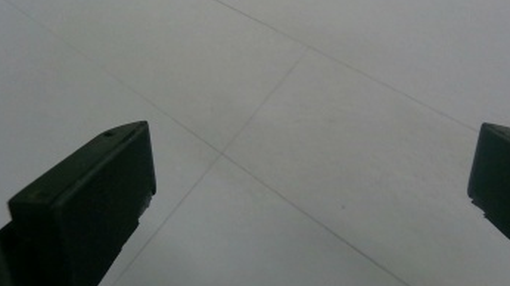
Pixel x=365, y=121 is 0.0 centimeters above the work surface.
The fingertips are 7.1 centimeters off the work surface.
